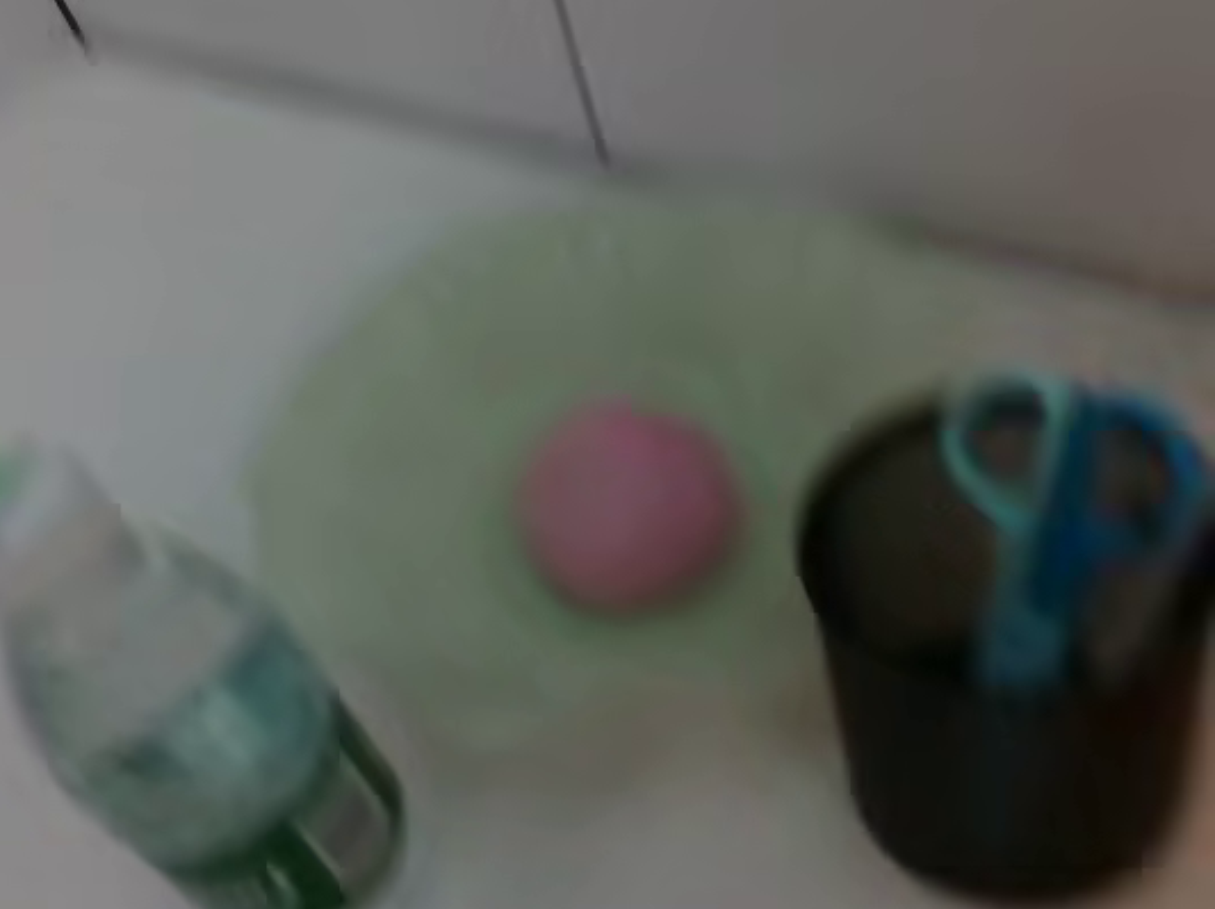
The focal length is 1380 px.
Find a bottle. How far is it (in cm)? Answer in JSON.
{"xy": [178, 711], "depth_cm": 28.5}
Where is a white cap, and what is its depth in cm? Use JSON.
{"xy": [21, 522], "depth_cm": 25.3}
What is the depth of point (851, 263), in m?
0.465
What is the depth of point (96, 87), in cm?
77.1
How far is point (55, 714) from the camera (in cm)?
28.3
